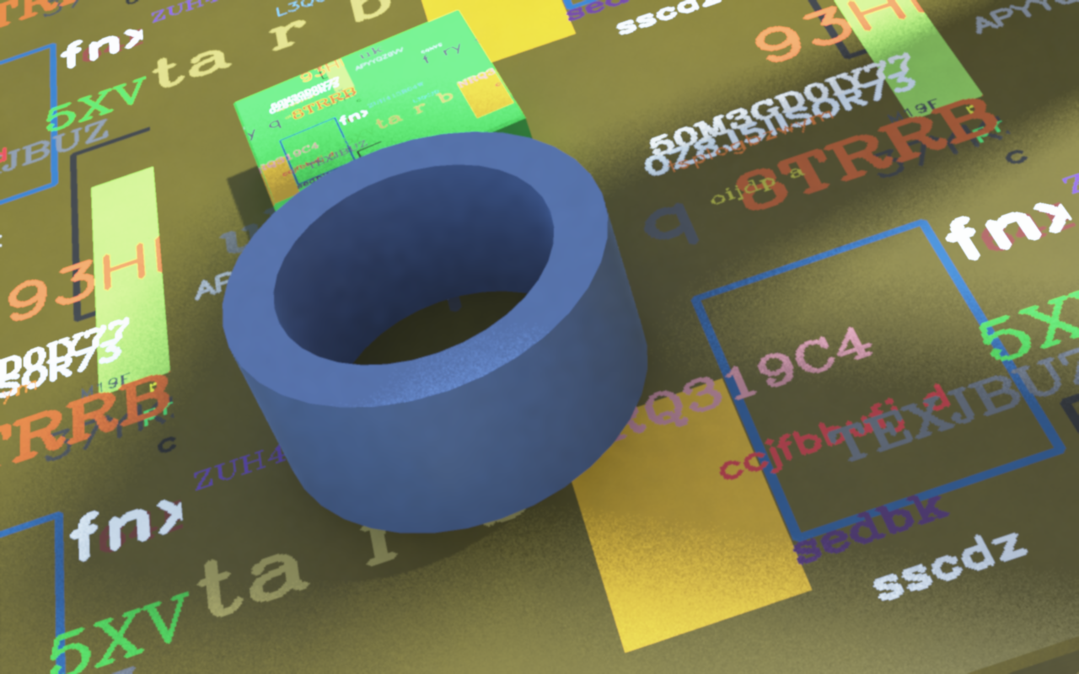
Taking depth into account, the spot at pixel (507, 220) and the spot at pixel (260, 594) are 123 mm apart.
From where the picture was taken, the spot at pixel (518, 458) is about 460 mm away.
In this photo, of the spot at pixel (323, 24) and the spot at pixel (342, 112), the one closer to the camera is the spot at pixel (342, 112).
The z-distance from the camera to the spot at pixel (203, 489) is 507 mm.
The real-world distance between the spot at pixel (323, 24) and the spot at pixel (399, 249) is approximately 171 mm.
